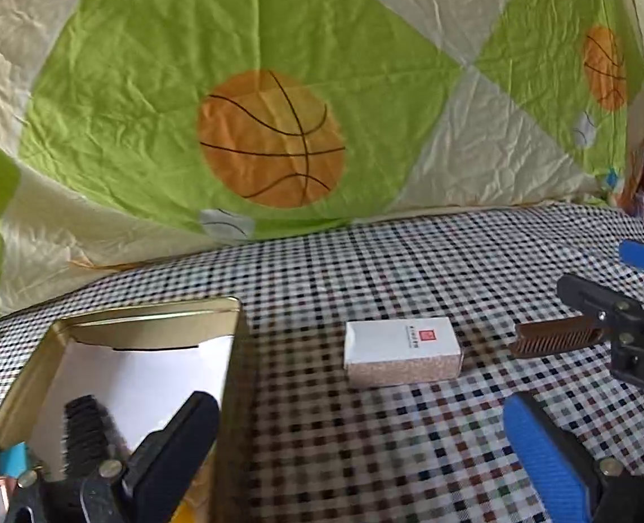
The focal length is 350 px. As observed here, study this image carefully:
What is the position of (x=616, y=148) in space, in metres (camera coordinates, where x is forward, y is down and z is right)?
(0.416, -0.220, 0.505)

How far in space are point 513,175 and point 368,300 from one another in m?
0.30

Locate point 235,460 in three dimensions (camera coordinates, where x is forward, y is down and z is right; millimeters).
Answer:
(152, 100, -47)

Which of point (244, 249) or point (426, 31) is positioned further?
point (244, 249)

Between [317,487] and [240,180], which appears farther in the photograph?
[240,180]

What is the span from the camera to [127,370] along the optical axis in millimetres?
240

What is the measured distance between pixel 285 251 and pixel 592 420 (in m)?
0.35

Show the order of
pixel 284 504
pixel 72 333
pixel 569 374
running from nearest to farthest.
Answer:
pixel 284 504 → pixel 569 374 → pixel 72 333

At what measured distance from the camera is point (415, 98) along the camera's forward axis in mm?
352

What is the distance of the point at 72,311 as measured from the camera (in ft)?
1.13

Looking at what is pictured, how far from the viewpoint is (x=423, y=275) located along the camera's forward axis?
0.33 meters

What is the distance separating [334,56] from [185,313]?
0.28 meters

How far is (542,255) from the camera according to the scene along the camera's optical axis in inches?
13.63

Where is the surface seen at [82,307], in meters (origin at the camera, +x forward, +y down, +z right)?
(0.349, 0.047, -0.299)

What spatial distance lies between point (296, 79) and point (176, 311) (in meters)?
0.25

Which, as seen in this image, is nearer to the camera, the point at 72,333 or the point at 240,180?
the point at 72,333

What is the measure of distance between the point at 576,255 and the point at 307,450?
1.227 ft

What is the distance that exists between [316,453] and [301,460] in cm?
1.0

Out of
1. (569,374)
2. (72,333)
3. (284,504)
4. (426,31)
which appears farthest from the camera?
(426,31)

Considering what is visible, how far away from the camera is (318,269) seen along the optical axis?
35.6cm

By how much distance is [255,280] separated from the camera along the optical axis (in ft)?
1.15

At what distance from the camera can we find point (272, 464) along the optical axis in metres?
0.17

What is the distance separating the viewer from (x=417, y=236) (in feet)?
1.33
